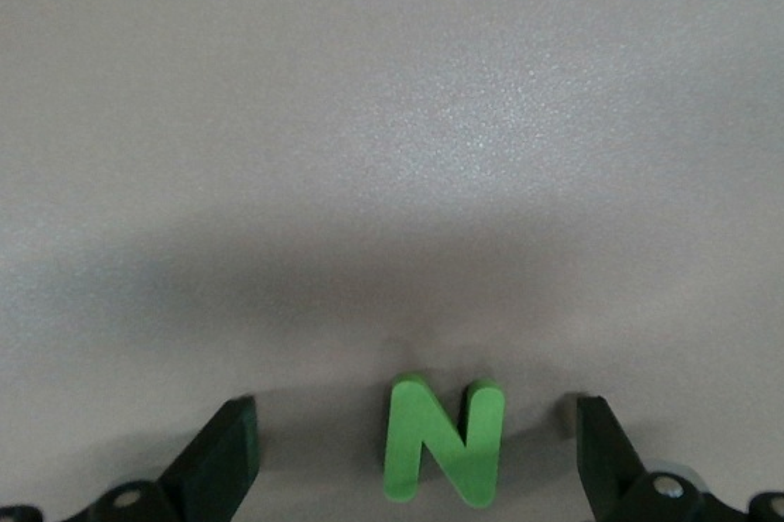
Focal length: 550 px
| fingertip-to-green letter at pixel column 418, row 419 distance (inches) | 0.8 |
